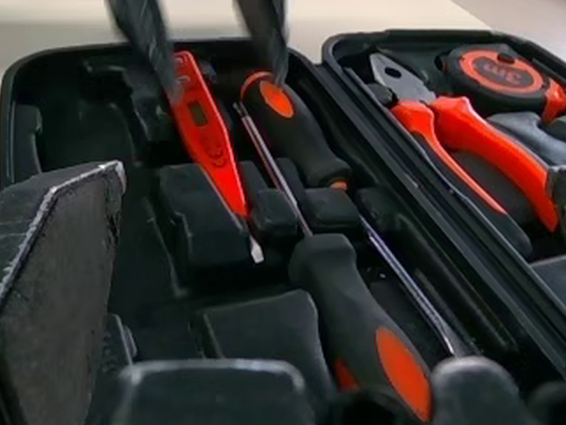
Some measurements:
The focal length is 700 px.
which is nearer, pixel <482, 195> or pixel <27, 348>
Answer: pixel <27, 348>
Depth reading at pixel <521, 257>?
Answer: 238 mm
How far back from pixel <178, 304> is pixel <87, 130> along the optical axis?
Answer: 66 mm
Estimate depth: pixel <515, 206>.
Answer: 267 mm
